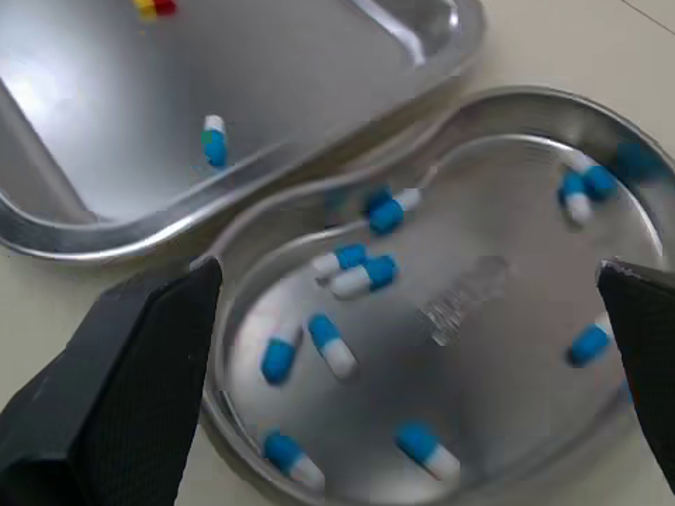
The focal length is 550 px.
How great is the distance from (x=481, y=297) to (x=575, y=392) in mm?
42

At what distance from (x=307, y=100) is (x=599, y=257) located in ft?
0.446

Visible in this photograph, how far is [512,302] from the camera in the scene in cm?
18.7

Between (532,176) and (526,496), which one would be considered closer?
(526,496)

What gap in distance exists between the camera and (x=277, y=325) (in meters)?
0.179

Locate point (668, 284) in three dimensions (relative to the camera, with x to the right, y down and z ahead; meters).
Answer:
(0.050, 0.005, 0.080)

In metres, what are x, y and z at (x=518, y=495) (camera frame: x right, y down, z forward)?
(0.046, 0.062, 0.139)

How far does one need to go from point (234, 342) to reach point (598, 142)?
15.3 cm

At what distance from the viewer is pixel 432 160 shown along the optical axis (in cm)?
20.4

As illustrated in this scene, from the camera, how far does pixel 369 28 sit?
26.4cm

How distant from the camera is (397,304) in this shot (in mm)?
184

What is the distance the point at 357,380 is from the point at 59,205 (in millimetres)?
127

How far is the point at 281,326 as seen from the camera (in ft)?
0.585

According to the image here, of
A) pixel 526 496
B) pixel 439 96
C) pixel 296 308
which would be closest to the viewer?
pixel 526 496

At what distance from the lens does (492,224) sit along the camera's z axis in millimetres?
201

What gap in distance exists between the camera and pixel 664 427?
7.9cm

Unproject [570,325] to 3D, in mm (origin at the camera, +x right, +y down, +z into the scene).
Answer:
(79, 25, 182)

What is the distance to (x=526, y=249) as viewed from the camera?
19.7cm

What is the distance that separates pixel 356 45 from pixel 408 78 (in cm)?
6.1

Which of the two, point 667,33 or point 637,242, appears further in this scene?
point 667,33

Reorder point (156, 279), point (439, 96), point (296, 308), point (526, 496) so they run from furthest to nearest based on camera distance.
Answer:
point (439, 96)
point (296, 308)
point (526, 496)
point (156, 279)

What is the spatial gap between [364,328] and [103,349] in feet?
0.390

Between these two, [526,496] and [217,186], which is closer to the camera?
[526,496]
